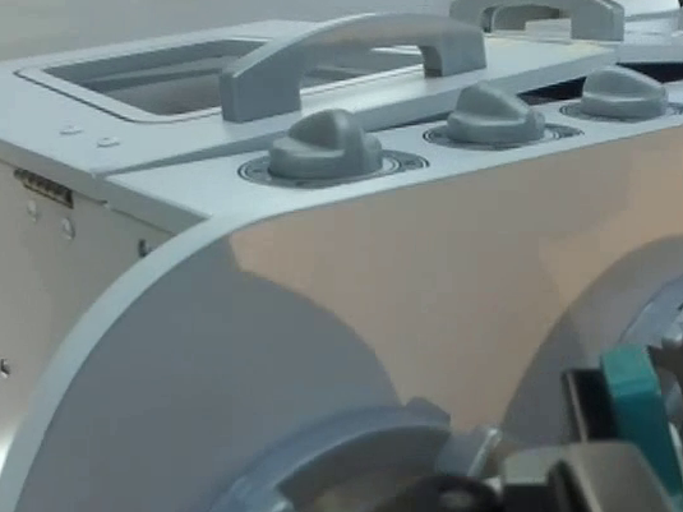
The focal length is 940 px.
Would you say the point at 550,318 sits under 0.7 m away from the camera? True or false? True.
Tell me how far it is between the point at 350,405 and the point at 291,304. 0.038 m.
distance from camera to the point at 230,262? 0.225 m.
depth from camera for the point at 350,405 0.256 m.
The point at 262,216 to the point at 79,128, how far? 0.159 m.
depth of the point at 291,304 0.237 m.
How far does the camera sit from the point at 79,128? 0.363 m.
